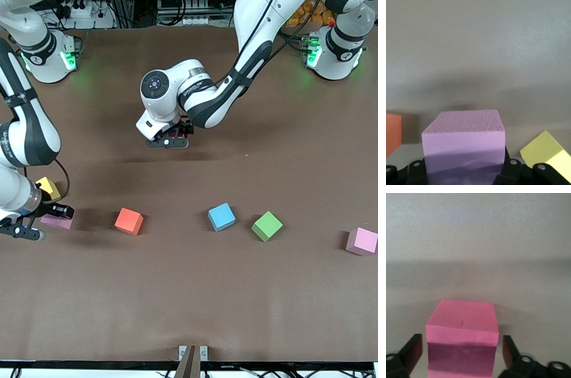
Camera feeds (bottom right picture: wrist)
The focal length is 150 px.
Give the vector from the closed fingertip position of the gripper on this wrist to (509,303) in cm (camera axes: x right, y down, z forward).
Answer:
(5.3, -4.3, 1.1)

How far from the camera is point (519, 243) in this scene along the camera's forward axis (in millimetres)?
156

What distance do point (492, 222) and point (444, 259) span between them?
0.207ft

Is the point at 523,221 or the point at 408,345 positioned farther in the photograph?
the point at 523,221

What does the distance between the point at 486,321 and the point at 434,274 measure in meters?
0.078

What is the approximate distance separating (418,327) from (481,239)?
0.131 metres

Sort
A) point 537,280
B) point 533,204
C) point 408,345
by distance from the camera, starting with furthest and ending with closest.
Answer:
point 537,280 → point 533,204 → point 408,345

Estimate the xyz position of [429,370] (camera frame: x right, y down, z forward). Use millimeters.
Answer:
(-46, 80, 136)

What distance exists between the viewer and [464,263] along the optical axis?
0.162m

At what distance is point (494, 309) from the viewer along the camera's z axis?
0.528 ft

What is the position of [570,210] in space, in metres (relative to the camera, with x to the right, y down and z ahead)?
(0.088, -0.072, 0.147)

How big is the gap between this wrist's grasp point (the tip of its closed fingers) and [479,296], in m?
0.056

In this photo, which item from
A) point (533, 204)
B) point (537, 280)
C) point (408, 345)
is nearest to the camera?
point (408, 345)

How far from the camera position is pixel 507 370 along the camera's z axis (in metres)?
0.088

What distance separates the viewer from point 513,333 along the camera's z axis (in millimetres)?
185

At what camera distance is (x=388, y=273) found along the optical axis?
0.548 feet

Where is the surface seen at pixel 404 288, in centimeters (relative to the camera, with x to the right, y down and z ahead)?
(-8.6, 0.3, 17.1)

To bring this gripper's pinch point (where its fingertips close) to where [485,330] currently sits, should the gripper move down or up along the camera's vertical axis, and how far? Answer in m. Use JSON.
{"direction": "up", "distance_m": 0.027}

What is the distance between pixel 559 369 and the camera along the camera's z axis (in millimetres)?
96

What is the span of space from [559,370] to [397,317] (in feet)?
0.582

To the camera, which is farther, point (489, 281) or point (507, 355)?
point (489, 281)

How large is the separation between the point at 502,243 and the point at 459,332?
98 mm

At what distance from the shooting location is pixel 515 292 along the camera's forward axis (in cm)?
17.0

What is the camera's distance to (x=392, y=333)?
0.189m

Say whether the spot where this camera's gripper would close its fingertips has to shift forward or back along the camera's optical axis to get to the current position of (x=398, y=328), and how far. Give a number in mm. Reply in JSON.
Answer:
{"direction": "forward", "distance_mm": 24}

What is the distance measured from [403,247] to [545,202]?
0.150 meters
